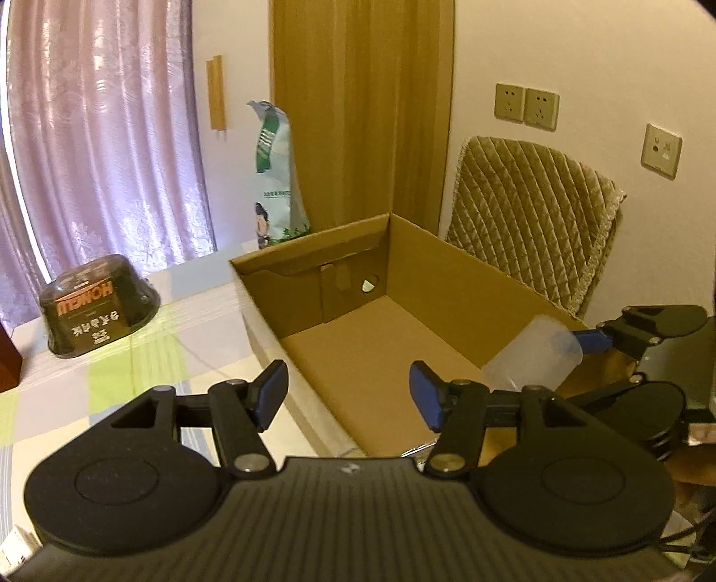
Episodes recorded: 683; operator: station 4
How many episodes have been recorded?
A total of 683 episodes have been recorded.
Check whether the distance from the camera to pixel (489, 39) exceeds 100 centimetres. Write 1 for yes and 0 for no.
0
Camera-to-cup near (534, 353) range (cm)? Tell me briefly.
20.1 centimetres.
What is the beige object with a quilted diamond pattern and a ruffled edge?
It is the back of a chair with a quilted cover.
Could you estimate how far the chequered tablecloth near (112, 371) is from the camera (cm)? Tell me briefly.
Looks like 34.5 centimetres.
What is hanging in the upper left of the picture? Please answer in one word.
Curtain
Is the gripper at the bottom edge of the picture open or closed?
It is open.
